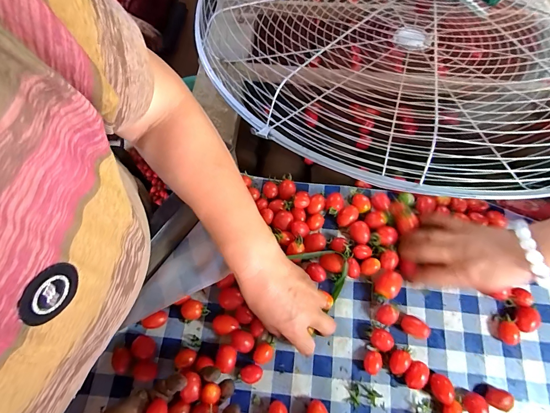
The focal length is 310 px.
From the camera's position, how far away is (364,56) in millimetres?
569

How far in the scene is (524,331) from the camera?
402 mm

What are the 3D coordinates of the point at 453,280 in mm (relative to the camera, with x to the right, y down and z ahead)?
(226, 94, 395)

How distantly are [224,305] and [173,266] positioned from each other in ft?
0.27

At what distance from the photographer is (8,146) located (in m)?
0.15

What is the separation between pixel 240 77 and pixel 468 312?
1.668ft

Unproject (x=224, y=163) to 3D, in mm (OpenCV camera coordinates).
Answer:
(-52, -44, 322)

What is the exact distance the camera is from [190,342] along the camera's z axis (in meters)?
0.41

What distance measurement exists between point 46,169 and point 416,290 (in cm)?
44.1

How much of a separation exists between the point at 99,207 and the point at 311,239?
0.949ft

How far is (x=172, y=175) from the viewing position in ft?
1.03

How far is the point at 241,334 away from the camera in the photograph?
15.52 inches

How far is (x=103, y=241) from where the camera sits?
0.693 ft

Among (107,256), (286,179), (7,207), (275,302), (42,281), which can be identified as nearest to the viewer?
(7,207)

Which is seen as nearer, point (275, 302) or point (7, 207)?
point (7, 207)

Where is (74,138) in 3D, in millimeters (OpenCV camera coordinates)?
(-114, -39, 178)

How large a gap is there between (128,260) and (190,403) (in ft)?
0.63

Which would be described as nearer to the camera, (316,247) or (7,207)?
(7,207)

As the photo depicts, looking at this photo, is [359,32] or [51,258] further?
[359,32]

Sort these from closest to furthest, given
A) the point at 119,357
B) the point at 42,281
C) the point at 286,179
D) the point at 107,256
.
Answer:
the point at 42,281 < the point at 107,256 < the point at 119,357 < the point at 286,179

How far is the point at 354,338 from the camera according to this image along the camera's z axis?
1.348 ft

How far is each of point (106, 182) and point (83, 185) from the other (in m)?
0.02

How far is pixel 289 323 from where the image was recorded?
34.0 centimetres
